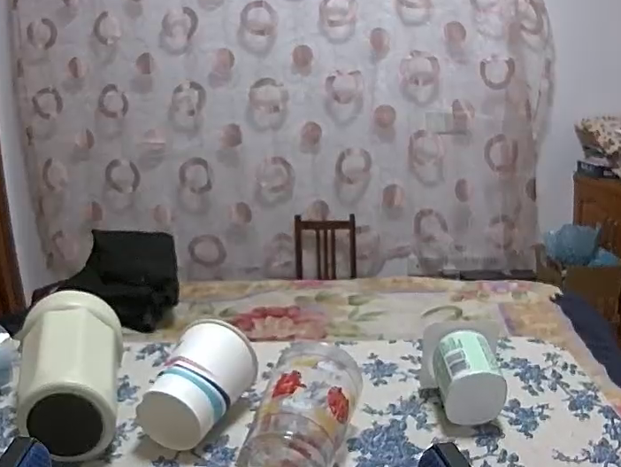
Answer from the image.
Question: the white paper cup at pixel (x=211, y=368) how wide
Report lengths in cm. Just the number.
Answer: 5.4

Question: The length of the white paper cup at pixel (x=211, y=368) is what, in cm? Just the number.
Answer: 10.2

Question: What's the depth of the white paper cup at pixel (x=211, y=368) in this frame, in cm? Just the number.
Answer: 37.4

